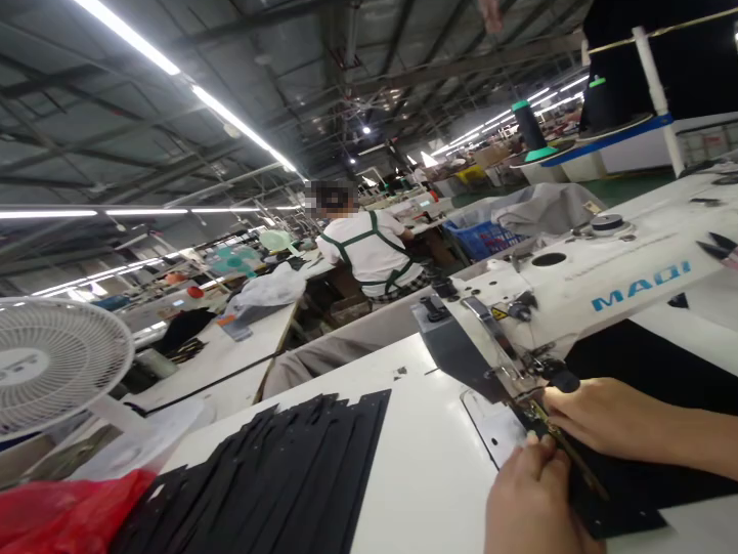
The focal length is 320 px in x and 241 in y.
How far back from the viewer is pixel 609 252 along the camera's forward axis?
0.229 m

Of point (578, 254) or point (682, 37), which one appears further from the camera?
point (682, 37)

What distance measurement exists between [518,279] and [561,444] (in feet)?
0.750

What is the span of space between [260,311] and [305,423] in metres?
1.154

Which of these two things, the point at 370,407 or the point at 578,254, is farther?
the point at 370,407

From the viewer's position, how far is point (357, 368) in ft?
2.080

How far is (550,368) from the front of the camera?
0.255m

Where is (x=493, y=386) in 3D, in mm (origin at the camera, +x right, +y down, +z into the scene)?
(110, 128, 276)

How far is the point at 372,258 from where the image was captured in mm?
1536

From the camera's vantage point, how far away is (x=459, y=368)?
0.256 metres

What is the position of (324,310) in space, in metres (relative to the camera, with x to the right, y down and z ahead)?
(-0.263, 0.277, 2.161)

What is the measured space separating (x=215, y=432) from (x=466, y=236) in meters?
1.285

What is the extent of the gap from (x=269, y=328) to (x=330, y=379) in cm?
87.4

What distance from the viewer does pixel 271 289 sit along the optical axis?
152.4 centimetres

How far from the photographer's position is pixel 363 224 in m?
1.518

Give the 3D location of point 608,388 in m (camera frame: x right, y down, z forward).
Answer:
(0.211, 0.133, 0.258)

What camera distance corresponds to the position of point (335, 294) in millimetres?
2609

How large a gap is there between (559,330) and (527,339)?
0.032 metres

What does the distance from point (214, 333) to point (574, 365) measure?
1692mm

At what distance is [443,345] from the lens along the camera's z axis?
252 millimetres
